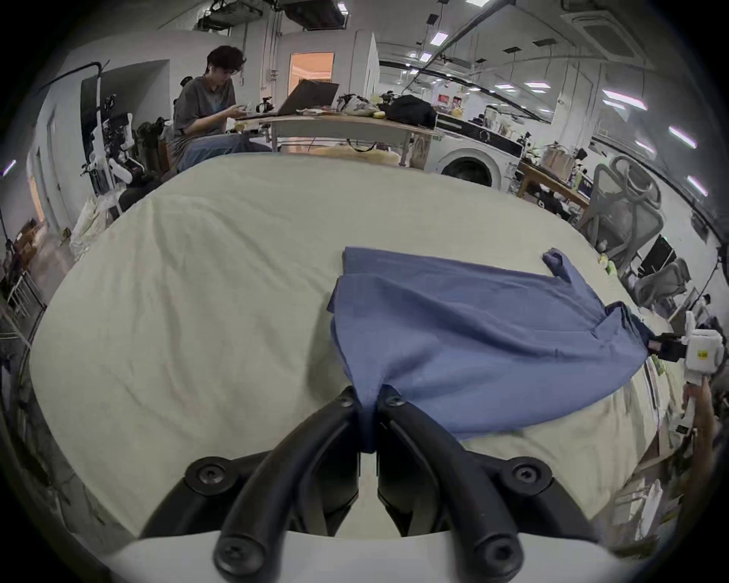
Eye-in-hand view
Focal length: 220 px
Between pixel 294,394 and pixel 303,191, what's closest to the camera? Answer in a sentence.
The nearer one is pixel 294,394.

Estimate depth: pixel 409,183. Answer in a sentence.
I'd estimate 60.3 centimeters.

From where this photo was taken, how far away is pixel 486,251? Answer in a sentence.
The depth is 38.0 centimeters.

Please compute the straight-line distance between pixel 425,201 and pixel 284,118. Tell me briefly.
About 75.5 centimeters.

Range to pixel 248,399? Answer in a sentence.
Pixel 248,399 sits about 16.1 centimeters away.

